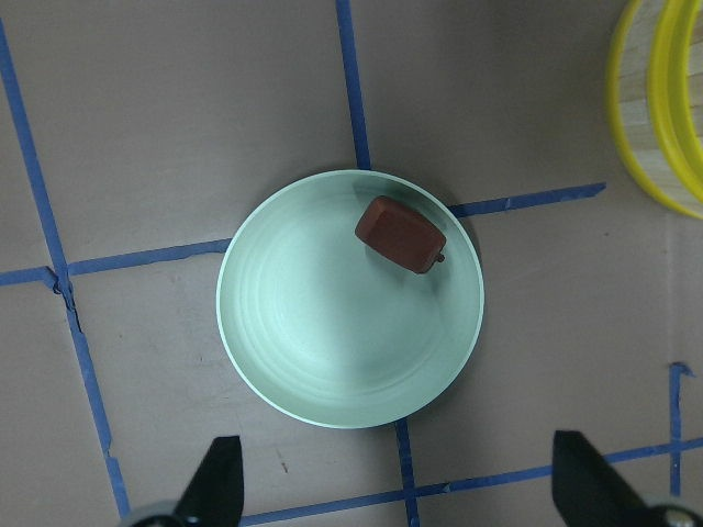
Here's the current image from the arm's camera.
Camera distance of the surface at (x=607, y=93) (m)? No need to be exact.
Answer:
0.38
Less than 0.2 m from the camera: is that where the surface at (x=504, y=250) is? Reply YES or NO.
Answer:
NO
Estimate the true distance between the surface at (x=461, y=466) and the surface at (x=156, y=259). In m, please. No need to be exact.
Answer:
0.31
